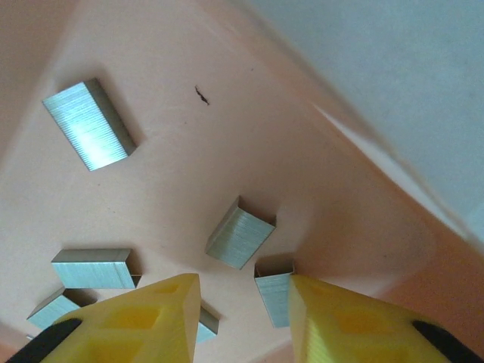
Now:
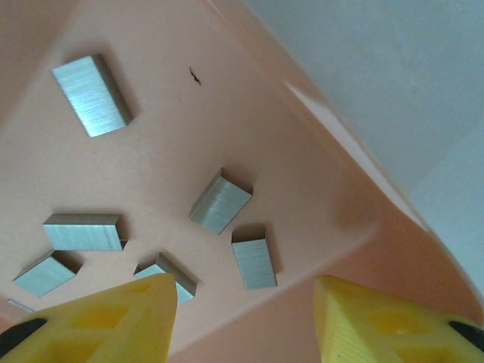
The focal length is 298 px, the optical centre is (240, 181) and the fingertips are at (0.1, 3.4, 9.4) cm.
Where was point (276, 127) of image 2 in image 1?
[300, 147]
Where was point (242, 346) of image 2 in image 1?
out of view
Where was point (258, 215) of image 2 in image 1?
[284, 247]
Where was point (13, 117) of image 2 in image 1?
[11, 153]
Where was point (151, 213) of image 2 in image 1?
[165, 247]
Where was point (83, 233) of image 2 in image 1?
[93, 270]
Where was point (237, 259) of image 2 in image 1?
[262, 295]
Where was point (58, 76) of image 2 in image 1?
[50, 106]
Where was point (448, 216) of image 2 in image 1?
out of view
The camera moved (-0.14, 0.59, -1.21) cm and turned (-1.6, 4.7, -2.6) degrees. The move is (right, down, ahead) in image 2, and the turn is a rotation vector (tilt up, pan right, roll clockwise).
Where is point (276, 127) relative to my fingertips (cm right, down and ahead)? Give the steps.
In image 1: (300, 147)
Lens distortion: small
Corrected for the turn = (300, 147) rotated by (1.6, -4.7, 2.6) degrees = (277, 141)
Disparity in y = 141 - 127 = 14 px
Pixels from centre = 141 - 181 = -40 px
Depth = (focal length · move down - pixels from centre · move ahead) / disparity = (298 · 0.59 - (-40) · (-1.21)) / 14 = (175.82 - 48.4) / 14 = 127.42 / 14 = 9.1 cm
Right of the camera = (x - centre x) · depth / focal length = (276 - 240) · 9.1 / 298 = 1.1 cm
Down from the camera = (y - centre y) · depth / focal length = (127 - 181) · 9.1 / 298 = -1.6 cm
From the fingertips = (right, down, depth) - fingertips = (1.1, -1.6, 9.1) - (0.1, 3.4, 9.4) = (1.0, -5.0, -0.3) cm
Would closing now pinch that exact spot? no
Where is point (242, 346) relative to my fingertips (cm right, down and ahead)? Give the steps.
In image 1: out of view, so can't triangulate
Depth by eye ≈ 12.3 cm
Right of the camera = (x - centre x) · depth / focal length = (242 - 240) · 12.3 / 298 = 0.1 cm
Down from the camera = (y - centre y) · depth / focal length = (346 - 181) · 12.3 / 298 = 6.8 cm
From the fingertips = (right, down, depth) - fingertips = (0.1, 6.8, 12.3) - (0.1, 3.4, 9.4) = (0.0, 3.4, 2.9) cm
Would closing now pinch that exact spot? no
